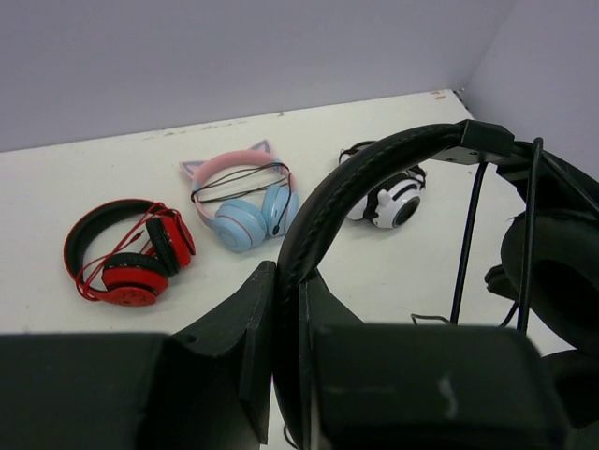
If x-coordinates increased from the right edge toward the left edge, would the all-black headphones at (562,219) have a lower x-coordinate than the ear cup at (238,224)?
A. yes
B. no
A.
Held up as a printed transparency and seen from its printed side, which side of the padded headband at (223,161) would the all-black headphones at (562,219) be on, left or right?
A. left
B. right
B.
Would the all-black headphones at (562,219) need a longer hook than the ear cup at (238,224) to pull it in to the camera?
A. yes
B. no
B.
